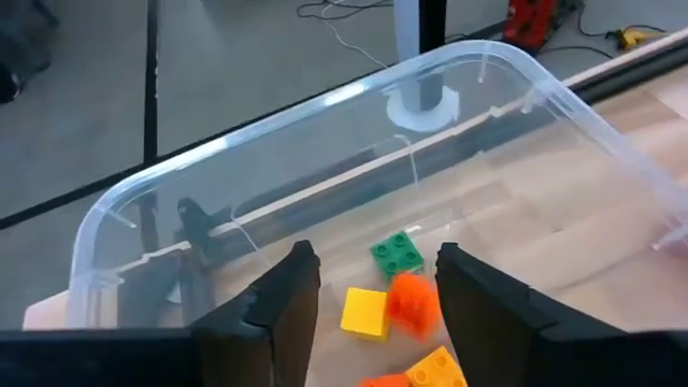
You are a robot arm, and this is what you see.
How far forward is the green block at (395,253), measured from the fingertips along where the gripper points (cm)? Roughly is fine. 15 cm
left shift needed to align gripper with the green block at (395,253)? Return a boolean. False
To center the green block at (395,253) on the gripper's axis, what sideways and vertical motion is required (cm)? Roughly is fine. Right 3 cm, down 8 cm
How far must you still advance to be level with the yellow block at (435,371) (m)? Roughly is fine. 0.08 m
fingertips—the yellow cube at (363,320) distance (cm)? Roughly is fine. 15 cm
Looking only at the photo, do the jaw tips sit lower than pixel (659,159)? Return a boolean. True
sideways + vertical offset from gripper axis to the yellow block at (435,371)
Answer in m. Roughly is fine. Right 0.05 m, down 0.13 m
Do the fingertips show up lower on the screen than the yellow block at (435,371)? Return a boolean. False
